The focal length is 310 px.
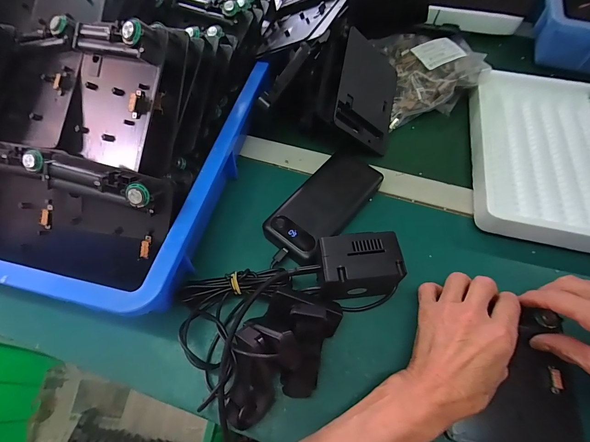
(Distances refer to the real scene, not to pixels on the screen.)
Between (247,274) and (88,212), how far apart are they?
0.523 feet

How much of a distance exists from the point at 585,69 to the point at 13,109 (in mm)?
819

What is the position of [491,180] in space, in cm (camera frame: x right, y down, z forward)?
(23.7, -4.9, 37.6)

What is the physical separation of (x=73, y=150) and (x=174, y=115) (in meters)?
0.113

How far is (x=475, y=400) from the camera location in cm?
24.7

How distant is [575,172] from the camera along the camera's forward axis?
1.332 feet

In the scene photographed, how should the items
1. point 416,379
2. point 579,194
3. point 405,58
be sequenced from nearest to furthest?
point 416,379, point 579,194, point 405,58

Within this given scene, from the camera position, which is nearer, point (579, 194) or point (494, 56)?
point (579, 194)

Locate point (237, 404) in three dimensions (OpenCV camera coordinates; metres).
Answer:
(-0.050, 0.159, 0.270)

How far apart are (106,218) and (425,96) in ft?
1.454

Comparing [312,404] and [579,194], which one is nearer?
[312,404]

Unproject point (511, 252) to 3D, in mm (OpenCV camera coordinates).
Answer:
(256, 38, 368)

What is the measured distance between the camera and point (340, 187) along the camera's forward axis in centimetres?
38.3

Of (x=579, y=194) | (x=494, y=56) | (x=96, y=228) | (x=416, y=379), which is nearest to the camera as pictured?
(x=416, y=379)

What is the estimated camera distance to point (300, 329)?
276mm

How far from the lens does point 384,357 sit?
0.305 m

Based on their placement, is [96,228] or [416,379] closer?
[416,379]

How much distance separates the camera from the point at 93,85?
301mm

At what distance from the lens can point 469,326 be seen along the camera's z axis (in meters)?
0.258

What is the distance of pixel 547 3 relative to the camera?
1.699ft

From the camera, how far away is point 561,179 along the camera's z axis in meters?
0.399

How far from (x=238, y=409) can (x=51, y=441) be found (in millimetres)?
1056

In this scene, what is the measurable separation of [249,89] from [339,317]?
0.957 ft
